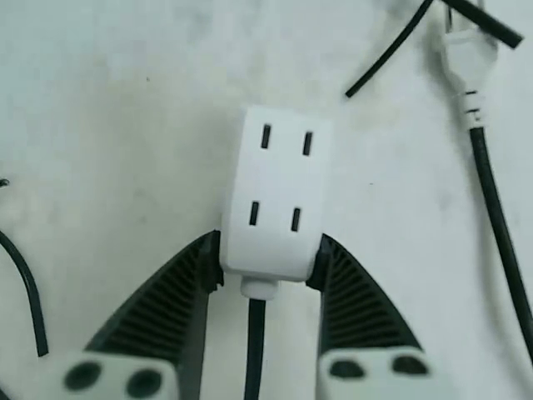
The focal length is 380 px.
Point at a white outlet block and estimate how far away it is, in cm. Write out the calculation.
Location: (278, 195)
Opposite edges: (228, 189), (323, 200)
Apparent size = √((323 − 228)² + (200 − 189)²) = 96 px
True size ≈ 3.0 cm
Depth = focal length × true size ÷ apparent size = 380 × 3.0 ÷ 96 = 11.9 cm
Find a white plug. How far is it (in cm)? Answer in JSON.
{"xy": [464, 49], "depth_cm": 14.6}
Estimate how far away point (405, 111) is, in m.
0.16
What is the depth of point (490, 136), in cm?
15.2
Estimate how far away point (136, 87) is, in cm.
19.4
